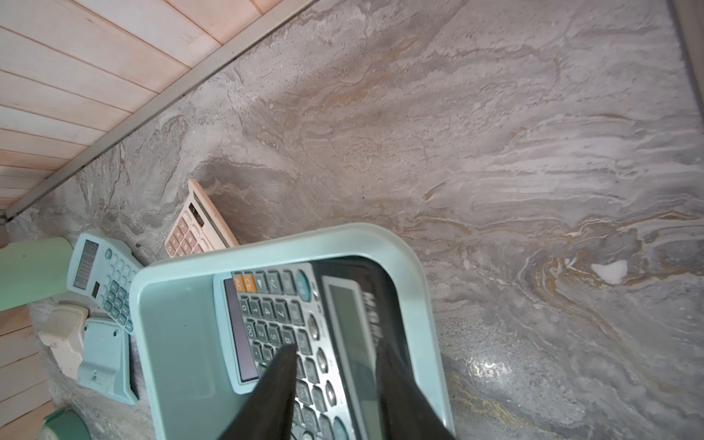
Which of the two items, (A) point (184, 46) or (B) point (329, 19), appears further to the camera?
(A) point (184, 46)

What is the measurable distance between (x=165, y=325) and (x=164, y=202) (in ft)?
0.803

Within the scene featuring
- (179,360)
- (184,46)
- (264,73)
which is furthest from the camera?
(184,46)

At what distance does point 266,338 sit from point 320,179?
0.525ft

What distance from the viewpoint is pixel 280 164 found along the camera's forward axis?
11.78 inches

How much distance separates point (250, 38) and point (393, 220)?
27.2 centimetres

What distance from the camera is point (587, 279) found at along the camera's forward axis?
0.203 metres

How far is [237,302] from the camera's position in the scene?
0.230 m

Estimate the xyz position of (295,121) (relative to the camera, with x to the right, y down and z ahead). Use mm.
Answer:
(-49, -103, 286)

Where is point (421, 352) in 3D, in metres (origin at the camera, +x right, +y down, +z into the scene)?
(0.038, 0.058, 0.113)

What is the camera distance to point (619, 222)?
0.193m

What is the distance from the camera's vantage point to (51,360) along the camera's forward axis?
57.4 centimetres

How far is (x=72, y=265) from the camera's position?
415 mm

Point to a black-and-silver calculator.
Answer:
(285,316)

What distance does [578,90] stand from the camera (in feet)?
0.638

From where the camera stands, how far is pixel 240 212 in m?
0.329

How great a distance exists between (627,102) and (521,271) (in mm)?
141

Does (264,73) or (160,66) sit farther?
(160,66)
